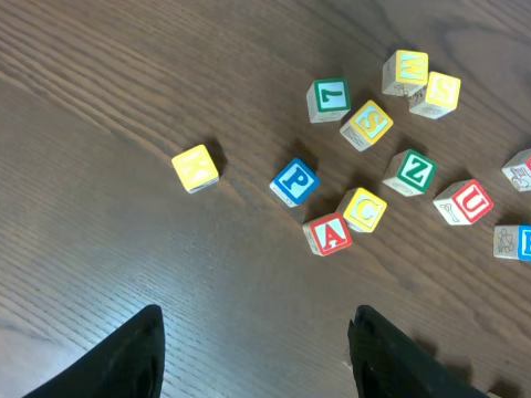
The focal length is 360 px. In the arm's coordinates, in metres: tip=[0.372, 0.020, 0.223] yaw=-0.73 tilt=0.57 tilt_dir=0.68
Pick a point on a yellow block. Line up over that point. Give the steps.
Yellow block: pixel (194, 166)
Going straight down, the gripper lands at: (227, 264)
Error right in the image ≈ -0.030 m
Error up in the image ≈ 0.083 m
Image right, in the arm's axes = (cos(yaw), sin(yaw)) = (cos(-0.73), sin(-0.73)) = (0.745, -0.667)
Image up, in the arm's axes = (-sin(yaw), cos(yaw)) = (0.667, 0.745)
Move = error right × image right + error up × image up = -0.030 × (0.745, -0.667) + 0.083 × (0.667, 0.745) = (0.033, 0.082) m
New position = tip + move = (0.372, 0.020) + (0.033, 0.082) = (0.405, 0.102) m
Distance to move = √(0.033² + 0.082²) = 0.088 m
Lined up before moving (within 0.02 m)? 0.088 ≥ 0.02, so no
